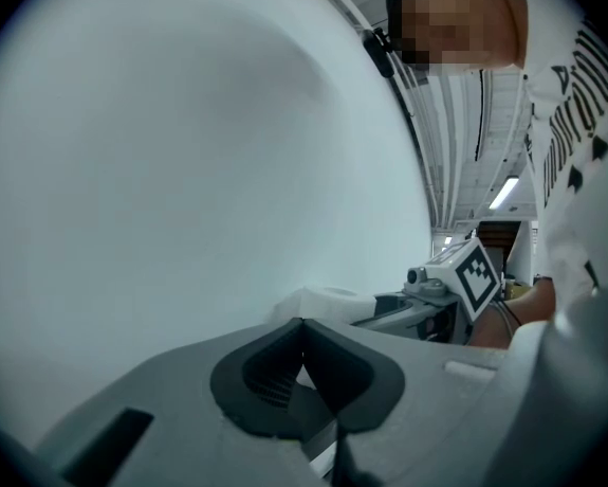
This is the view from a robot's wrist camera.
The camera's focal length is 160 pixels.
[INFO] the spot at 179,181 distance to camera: 0.112 m
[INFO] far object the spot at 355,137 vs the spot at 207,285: The spot at 355,137
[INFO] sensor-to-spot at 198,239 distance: 0.128 m
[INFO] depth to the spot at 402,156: 0.831 m
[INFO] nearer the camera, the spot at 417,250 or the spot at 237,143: The spot at 237,143
